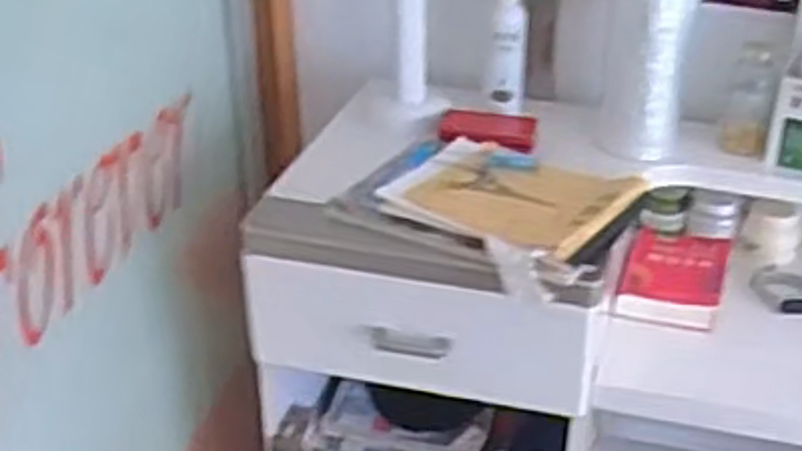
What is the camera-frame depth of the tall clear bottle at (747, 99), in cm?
126.7
